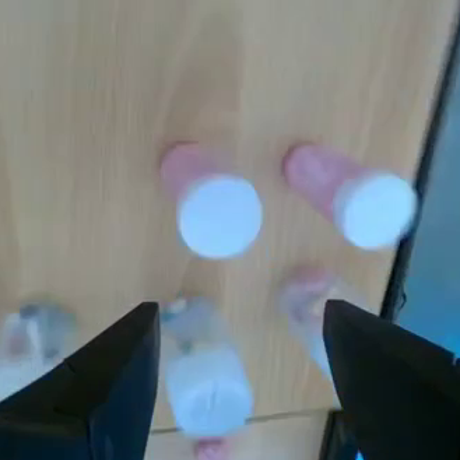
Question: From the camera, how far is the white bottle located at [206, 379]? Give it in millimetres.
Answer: 166 millimetres

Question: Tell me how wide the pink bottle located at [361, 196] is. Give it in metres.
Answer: 0.021 metres

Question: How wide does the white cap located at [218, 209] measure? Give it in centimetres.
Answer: 2.6 centimetres

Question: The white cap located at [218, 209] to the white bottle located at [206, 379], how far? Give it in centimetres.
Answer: 6.6 centimetres

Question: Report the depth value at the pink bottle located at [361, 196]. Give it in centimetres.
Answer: 14.3 centimetres

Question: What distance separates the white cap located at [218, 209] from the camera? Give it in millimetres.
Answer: 136 millimetres

